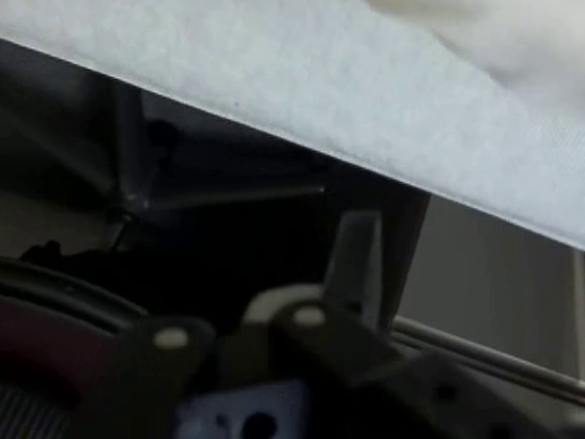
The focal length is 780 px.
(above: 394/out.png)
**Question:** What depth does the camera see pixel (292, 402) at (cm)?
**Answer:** Roughly 11.7 cm.

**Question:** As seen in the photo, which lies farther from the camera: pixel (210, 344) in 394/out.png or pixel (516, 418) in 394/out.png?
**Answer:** Pixel (210, 344) in 394/out.png.

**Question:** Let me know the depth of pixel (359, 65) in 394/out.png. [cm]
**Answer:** Roughly 33.8 cm.

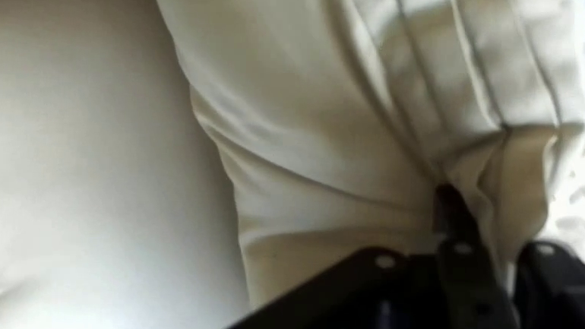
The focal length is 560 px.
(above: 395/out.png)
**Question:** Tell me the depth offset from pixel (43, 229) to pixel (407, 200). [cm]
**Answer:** Roughly -9.1 cm.

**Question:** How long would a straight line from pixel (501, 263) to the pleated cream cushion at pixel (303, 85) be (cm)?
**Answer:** Roughly 7.3 cm.

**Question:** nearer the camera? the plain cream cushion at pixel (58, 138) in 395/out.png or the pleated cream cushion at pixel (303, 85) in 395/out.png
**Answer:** The pleated cream cushion.

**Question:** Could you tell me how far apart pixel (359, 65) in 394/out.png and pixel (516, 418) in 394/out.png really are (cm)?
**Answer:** Roughly 26.7 cm.

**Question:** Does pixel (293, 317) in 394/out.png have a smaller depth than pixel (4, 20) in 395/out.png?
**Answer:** Yes.

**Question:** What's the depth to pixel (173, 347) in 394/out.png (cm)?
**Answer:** Roughly 11.1 cm.

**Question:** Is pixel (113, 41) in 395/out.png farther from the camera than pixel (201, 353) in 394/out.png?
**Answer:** Yes.

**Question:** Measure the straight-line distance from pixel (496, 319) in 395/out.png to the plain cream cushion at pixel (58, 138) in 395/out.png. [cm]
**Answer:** Roughly 20.4 cm.

